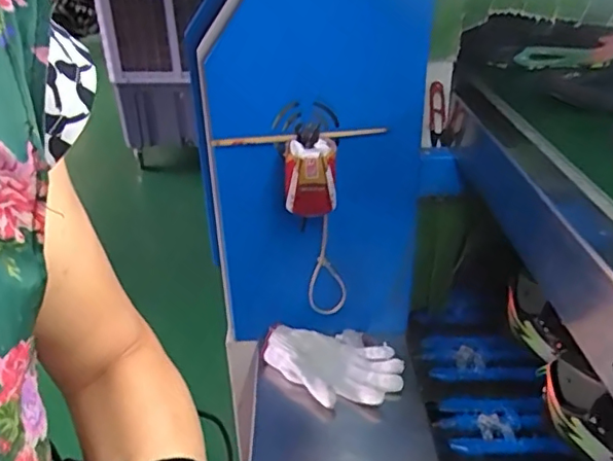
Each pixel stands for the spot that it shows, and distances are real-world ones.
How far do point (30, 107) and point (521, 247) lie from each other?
1.573ft

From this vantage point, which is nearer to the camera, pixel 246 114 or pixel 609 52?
pixel 609 52

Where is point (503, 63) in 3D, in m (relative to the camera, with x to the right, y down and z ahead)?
(0.288, -0.245, 0.853)

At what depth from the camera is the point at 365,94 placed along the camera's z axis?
0.890 m

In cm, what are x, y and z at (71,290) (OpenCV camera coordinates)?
(-13.1, 3.3, 32.4)

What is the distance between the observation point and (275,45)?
3.217 feet

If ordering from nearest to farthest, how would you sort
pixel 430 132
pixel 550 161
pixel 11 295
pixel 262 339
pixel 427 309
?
pixel 11 295 → pixel 550 161 → pixel 430 132 → pixel 262 339 → pixel 427 309

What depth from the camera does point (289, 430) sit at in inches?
32.51

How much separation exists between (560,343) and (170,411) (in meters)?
0.644

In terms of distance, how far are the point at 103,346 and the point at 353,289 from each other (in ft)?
1.838

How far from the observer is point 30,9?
0.237m

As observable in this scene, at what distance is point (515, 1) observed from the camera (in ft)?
2.372

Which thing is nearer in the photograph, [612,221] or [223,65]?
[612,221]

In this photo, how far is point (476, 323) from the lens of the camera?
1.040 meters

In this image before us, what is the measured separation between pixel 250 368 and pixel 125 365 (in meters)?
0.518

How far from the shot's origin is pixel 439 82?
30.31 inches

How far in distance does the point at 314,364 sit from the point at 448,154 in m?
0.352

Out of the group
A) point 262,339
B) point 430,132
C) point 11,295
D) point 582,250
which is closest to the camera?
point 11,295

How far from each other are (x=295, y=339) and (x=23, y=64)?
0.692 metres

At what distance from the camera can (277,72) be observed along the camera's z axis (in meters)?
1.004

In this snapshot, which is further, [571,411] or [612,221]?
[571,411]

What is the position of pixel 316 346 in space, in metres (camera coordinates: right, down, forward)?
(0.015, 0.173, 0.871)

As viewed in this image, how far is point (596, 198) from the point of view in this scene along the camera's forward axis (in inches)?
19.81
